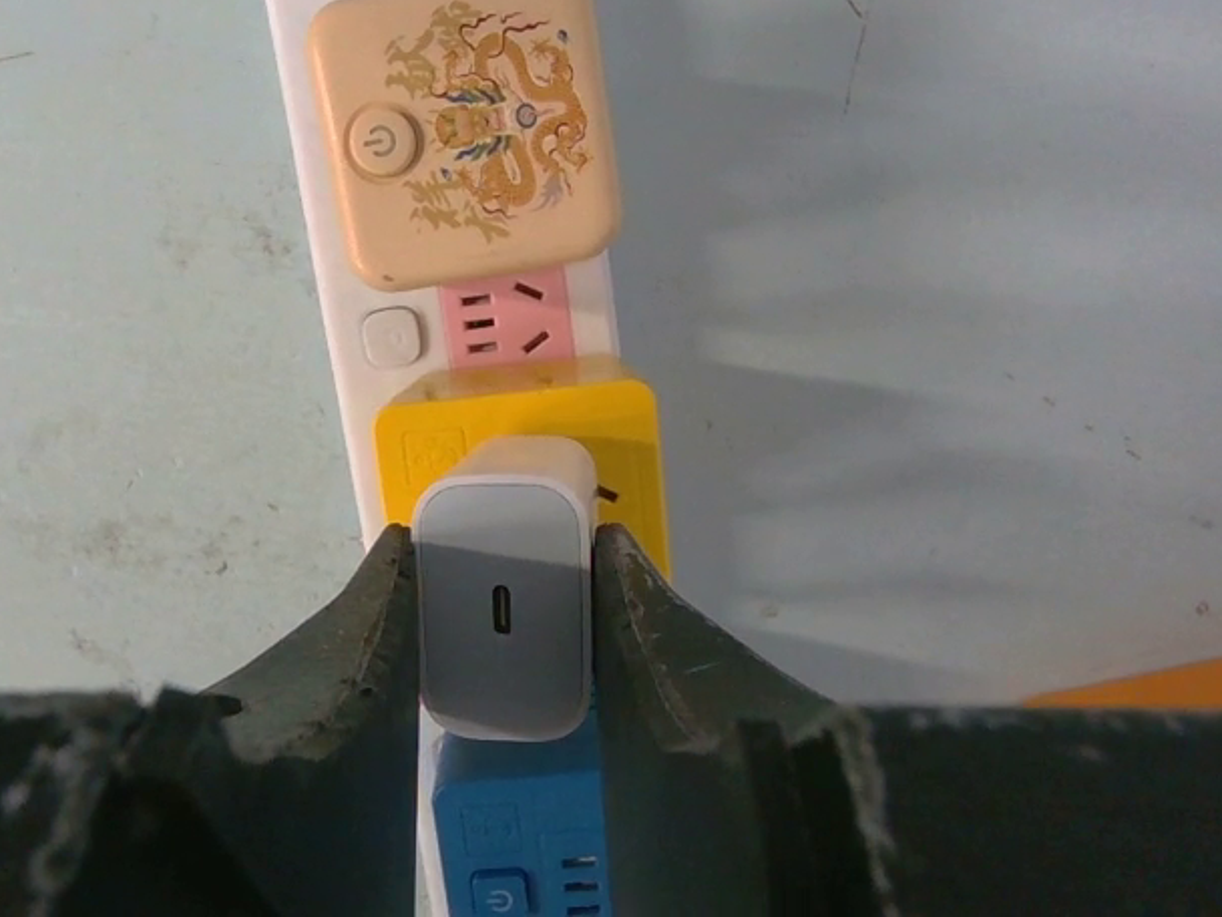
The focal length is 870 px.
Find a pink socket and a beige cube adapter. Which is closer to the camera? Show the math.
Pink socket: pixel (505, 328), depth ~ 19.2 cm
Beige cube adapter: pixel (467, 119), depth ~ 15.4 cm
Compare the depths: 15.4 < 19.2
Answer: beige cube adapter
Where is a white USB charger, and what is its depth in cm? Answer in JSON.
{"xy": [505, 626], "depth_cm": 12.8}
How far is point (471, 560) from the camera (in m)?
0.13
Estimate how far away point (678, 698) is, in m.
0.08
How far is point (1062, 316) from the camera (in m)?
0.24
